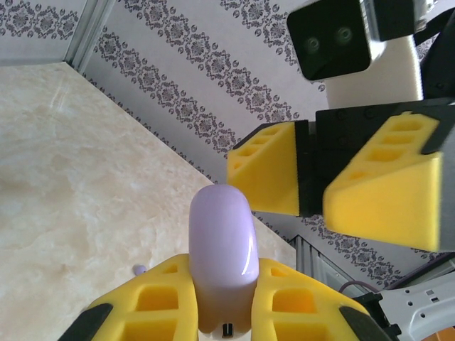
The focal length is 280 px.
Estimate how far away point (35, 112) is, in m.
0.468
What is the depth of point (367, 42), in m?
0.136
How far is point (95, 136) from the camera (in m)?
0.523
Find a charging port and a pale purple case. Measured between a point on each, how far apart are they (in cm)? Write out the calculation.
Charging port: at (226, 329), depth ≈ 7.6 cm
Pale purple case: at (222, 245), depth ≈ 7.5 cm
Difference in the image plane ≈ 2.3 cm
Depth difference = 7.6 − 7.5 = 0.1 cm
Total distance = √(difference in the image plane² + depth difference²) = √(2.3² + 0.1²) = 2.3 cm
